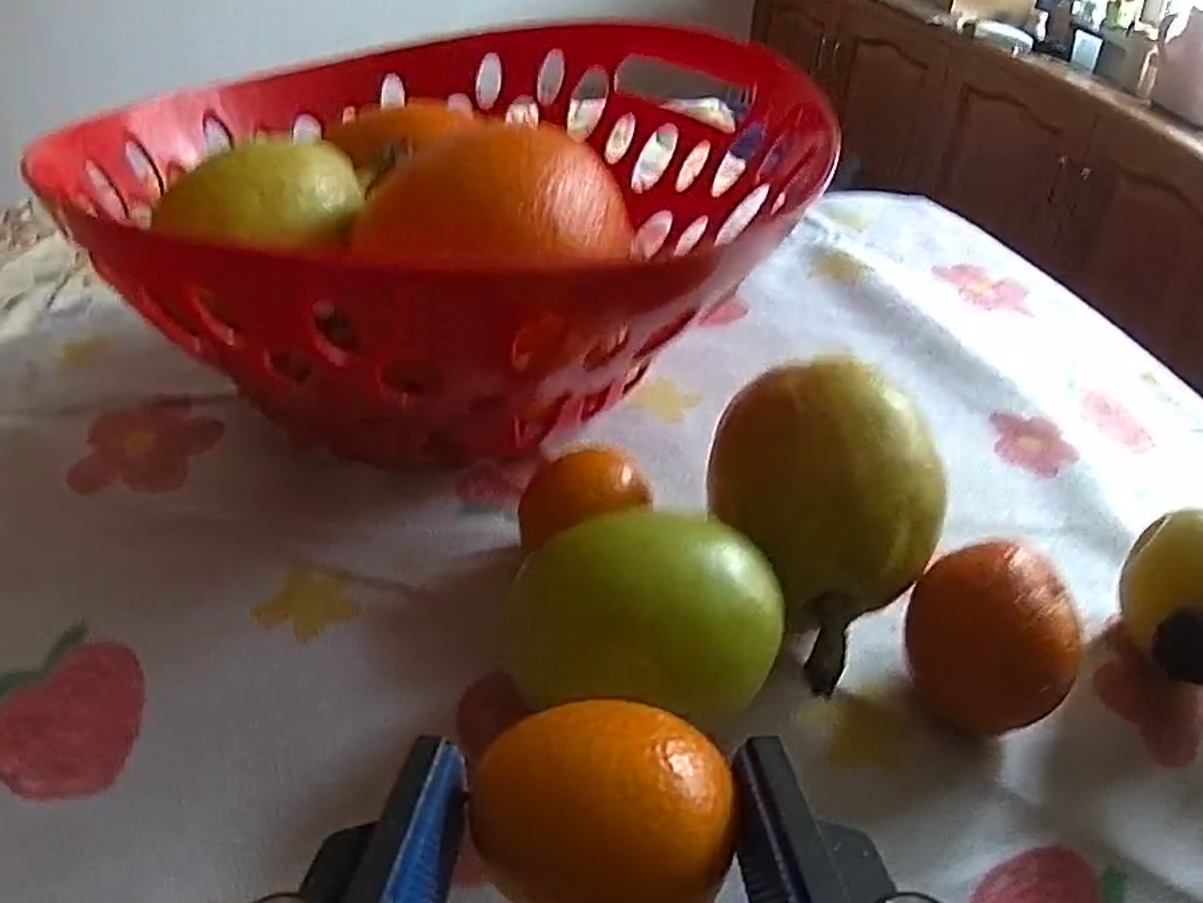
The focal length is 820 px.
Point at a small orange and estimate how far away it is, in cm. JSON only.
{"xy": [598, 806], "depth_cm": 9.9}
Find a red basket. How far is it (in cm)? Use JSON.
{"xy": [391, 365], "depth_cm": 16.7}
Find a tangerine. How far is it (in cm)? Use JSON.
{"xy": [494, 197], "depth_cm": 18.4}
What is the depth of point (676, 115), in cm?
28.4
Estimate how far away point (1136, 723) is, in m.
0.188
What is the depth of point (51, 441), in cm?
23.5
